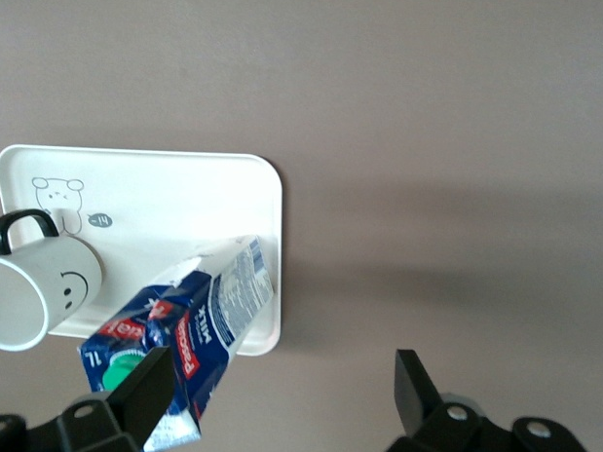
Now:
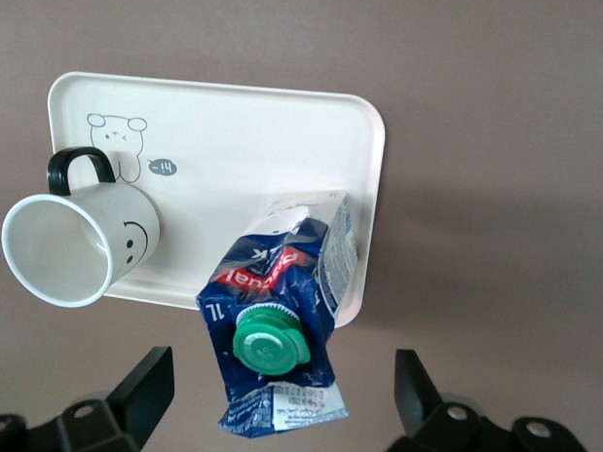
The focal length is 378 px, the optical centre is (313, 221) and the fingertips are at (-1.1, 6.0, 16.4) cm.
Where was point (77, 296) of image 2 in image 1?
[21, 340]
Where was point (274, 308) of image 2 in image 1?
[134, 354]
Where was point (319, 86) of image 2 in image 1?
[222, 148]
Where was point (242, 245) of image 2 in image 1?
[140, 296]
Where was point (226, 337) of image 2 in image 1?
[102, 379]
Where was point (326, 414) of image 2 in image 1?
[181, 438]
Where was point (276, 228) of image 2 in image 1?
[172, 278]
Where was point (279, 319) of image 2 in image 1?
[136, 363]
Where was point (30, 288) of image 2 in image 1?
out of view
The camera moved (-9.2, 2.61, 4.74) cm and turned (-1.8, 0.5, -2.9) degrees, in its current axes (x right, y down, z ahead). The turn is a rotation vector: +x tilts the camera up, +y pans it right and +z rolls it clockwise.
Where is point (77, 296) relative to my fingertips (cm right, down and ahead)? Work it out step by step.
Match in image 1: (21, 340)
Lens distortion: small
Without the rotation = (21, 340) rotated by (1.8, -0.5, 2.9) degrees = (13, 313)
Parallax in x = 13 - 77 = -64 px
Pixels from centre = 13 - 313 = -300 px
Depth = (focal length × move right - pixels from centre × move ahead) / parallax = (378 × (-9.2) - (-300) × 4.74) / (-64) = (-3477.6 - (-1422)) / (-64) = -2055.6 / (-64) = 32.1 cm
Right of the camera ≈ -20.2 cm
Down from the camera ≈ 6.5 cm
Offset = (right, down, depth) - fingertips = (-20.2, 6.5, 32.1) - (-1.1, 6.0, 16.4) = (-19.1, 0.5, 15.7) cm
If I closed now, would that point be between the fingertips? no
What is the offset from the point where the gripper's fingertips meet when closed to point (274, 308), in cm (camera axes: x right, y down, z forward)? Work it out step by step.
Match in image 1: (134, 354)
Lens distortion: small
Without the rotation = (134, 354) rotated by (1.8, -0.5, 2.9) degrees = (126, 332)
Parallax in x = 126 - 274 = -148 px
Pixels from centre = 126 - 313 = -187 px
Depth = (focal length × move right - pixels from centre × move ahead) / parallax = (378 × (-9.2) - (-187) × 4.74) / (-148) = (-3477.6 - (-886.38)) / (-148) = -2591.22 / (-148) = 17.5 cm
Right of the camera = (x - centre x) × depth / focal length = (274 - 313) × 17.5 / 378 = -1.8 cm
Down from the camera = (y - centre y) × depth / focal length = (308 - 221) × 17.5 / 378 = 4.0 cm
Offset = (right, down, depth) - fingertips = (-1.8, 4.0, 17.5) - (-1.1, 6.0, 16.4) = (-0.7, -2.0, 1.1) cm
If I closed now, would that point be between the fingertips? no
